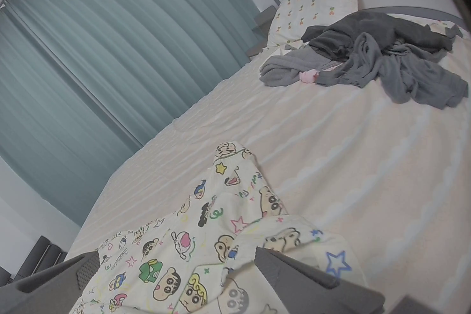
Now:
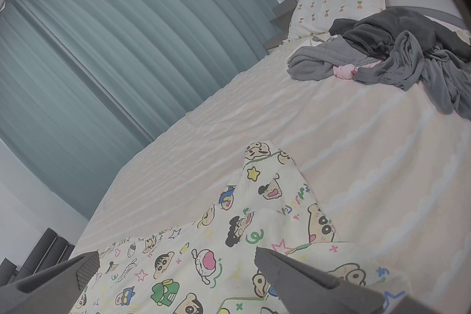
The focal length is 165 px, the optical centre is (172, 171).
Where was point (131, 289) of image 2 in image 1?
[122, 275]
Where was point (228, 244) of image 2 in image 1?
[200, 225]
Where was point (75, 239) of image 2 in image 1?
[69, 244]
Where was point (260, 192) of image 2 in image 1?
[225, 182]
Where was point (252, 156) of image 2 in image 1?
[220, 154]
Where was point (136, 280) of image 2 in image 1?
[126, 266]
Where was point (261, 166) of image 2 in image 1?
[227, 161]
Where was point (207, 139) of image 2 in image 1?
[189, 143]
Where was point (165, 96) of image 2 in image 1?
[153, 104]
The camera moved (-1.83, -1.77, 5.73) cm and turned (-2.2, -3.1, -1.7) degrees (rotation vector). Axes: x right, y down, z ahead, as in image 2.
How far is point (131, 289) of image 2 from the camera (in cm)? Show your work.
In image 1: (122, 275)
Lens distortion: too large to triangulate
Depth ≈ 26.3 cm
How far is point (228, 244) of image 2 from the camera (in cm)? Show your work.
In image 1: (200, 225)
Lens distortion: too large to triangulate
Depth ≈ 20.2 cm
